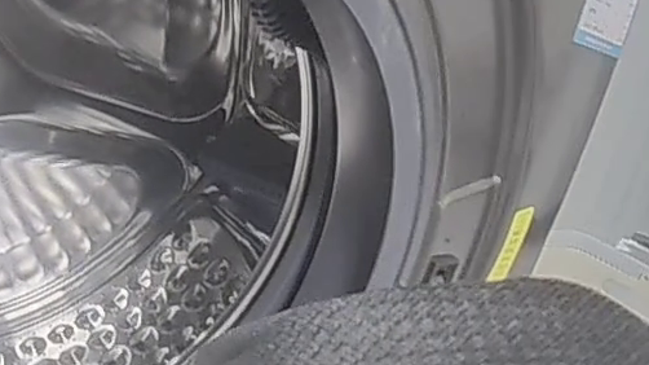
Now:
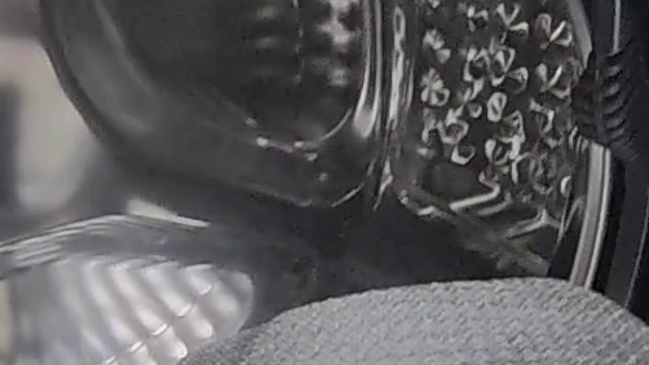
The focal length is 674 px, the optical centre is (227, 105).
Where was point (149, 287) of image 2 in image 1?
[55, 180]
